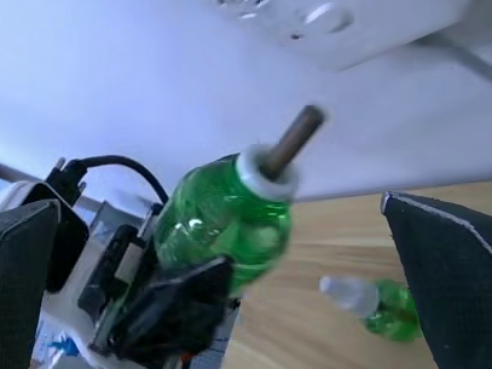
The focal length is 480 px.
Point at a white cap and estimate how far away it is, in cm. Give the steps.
Pixel: (356, 295)
Edges: (323, 277), (377, 306)
Size in the image = √((377 - 323)² + (306 - 277)²) = 61 px
Physical size ≈ 4.2 cm
Distance = focal length × physical size / size in the image = 480 × 4.2 / 61 = 33.0 cm
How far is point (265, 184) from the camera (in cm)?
16.9
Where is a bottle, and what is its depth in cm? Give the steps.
Pixel: (382, 303)
Edges: (363, 323), (382, 280)
Size in the image = √((382 - 363)² + (323 - 280)²) = 47 px
Physical size ≈ 3.5 cm
Distance = focal length × physical size / size in the image = 480 × 3.5 / 47 = 35.7 cm
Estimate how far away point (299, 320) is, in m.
0.566
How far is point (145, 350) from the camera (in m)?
0.221
